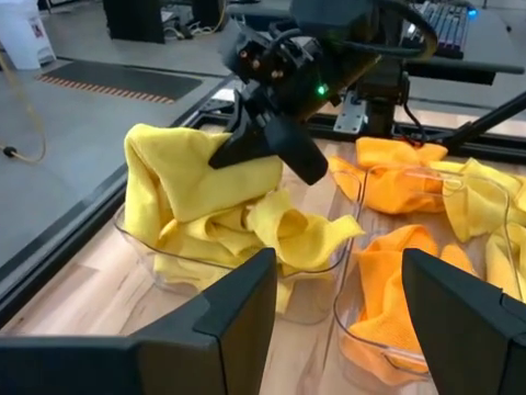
From the hand's current position, the orange towel at pixel (x=404, y=191) is to the right.
The orange towel at pixel (x=404, y=191) appears at a camera distance of 521 millimetres.
